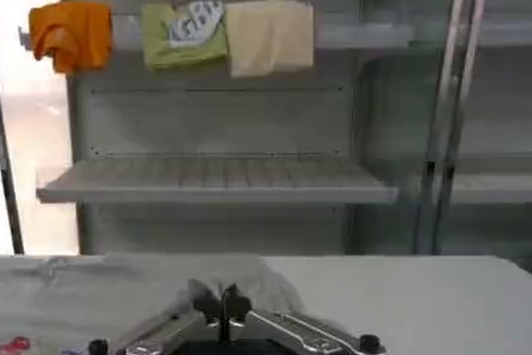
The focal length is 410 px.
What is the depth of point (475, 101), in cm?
127.2
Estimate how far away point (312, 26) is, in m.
0.904
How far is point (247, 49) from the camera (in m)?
0.912
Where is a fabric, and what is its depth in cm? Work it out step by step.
Pixel: (185, 41)
Edge pixels: (142, 38), (224, 30)
Size in pixels = sqrt((224 - 142)^2 + (38 - 30)^2) = 82 px
True size: about 18.3 cm
Depth = focal length * true size / size in pixels = 410 * 18.3 / 82 = 91.5 cm
